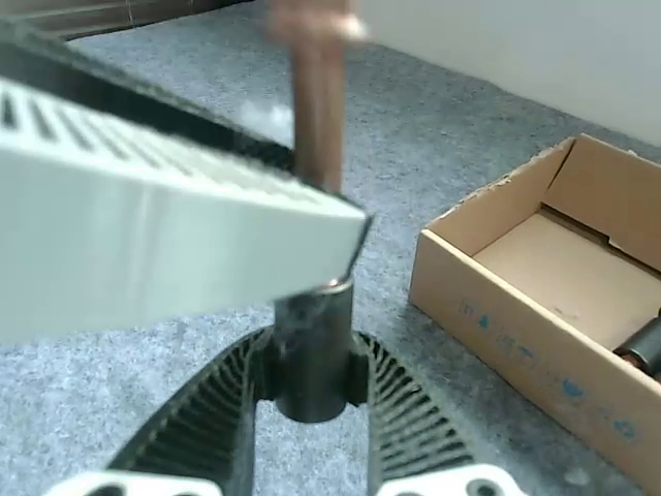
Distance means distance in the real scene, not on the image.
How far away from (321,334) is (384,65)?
47.1 centimetres

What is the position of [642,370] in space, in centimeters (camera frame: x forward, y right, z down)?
(21.3, 13.7, 5.6)

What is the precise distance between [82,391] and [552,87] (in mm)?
451

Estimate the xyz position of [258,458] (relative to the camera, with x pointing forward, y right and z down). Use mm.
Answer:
(192, -34, 86)

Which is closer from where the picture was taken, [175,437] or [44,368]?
[175,437]

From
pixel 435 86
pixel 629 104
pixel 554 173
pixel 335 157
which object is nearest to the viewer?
pixel 335 157

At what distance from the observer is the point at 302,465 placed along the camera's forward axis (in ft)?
0.626

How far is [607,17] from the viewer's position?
0.387 meters

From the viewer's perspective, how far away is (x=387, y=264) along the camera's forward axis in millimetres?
281

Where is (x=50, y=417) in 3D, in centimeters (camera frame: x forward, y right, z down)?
(20.3, -12.7, 7.4)

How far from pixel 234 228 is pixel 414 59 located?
20.46 inches

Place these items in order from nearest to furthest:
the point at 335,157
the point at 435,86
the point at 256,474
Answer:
the point at 335,157 < the point at 256,474 < the point at 435,86

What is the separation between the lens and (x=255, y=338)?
0.115m

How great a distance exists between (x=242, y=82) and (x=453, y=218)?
0.324 metres

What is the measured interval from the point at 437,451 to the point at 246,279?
0.045 metres

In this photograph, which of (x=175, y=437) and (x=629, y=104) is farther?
(x=629, y=104)

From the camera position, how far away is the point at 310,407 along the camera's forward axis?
4.23 inches

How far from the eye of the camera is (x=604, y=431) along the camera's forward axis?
0.187 m

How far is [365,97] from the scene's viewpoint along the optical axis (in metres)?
0.453

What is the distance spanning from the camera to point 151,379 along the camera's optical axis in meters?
0.218

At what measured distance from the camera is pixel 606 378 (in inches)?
6.86

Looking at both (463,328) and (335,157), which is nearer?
(335,157)

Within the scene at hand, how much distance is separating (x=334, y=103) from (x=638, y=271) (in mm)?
263
